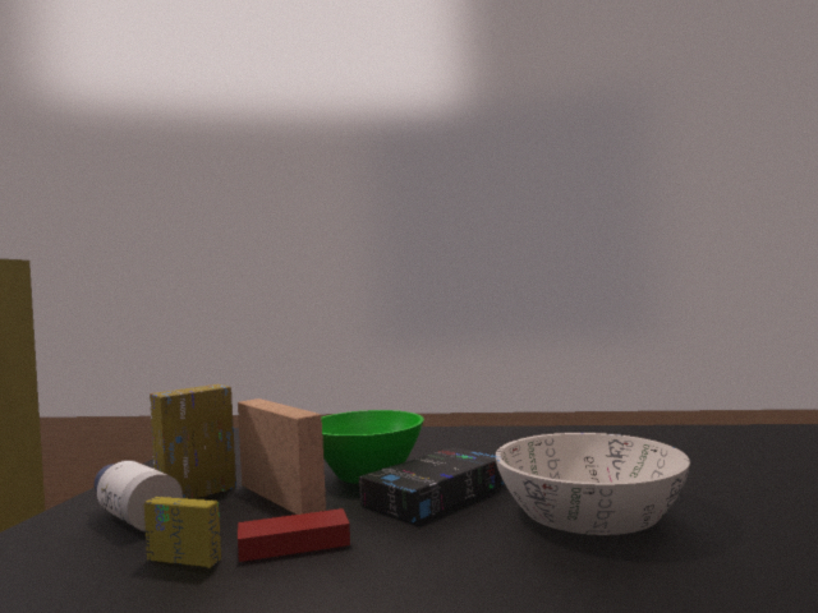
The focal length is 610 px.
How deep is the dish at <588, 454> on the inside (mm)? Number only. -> 39
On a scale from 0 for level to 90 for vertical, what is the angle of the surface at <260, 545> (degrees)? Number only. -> 90
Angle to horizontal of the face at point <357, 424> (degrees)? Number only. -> 66
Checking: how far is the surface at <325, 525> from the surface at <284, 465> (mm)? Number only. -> 96
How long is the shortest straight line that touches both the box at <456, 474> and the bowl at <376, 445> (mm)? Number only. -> 16
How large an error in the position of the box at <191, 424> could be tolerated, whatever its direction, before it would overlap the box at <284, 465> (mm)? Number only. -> 6
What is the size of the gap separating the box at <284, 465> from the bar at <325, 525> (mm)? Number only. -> 36
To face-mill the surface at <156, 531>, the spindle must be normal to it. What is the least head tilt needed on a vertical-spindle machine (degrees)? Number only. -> 90
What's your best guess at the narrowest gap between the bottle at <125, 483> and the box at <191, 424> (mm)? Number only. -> 7
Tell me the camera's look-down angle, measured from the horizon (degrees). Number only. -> 2
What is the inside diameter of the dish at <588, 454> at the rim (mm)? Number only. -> 142
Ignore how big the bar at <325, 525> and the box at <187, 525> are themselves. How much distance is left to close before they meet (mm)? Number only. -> 12
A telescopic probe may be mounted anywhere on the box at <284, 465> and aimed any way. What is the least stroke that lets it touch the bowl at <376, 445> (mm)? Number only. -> 27
